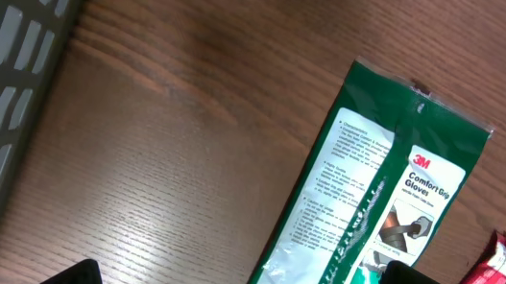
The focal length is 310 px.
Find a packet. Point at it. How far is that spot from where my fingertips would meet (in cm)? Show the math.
Where the fingertips would meet: pixel (236, 278), depth ≈ 9.5 cm
Packet: pixel (397, 149), depth ≈ 25.5 cm
Ahead = object depth − fingertip depth = 25.5 − 9.5 = 16.0 cm
Right of the fingertips ≈ 13.0 cm
Down from the fingertips ≈ -4.9 cm
Total distance = √(ahead² + right² + down²) = √(16.0² + 13.0² + (-4.9)²) = 21.2 cm
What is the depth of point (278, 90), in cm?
25.2
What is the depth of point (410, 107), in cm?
25.8
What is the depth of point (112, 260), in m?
0.257
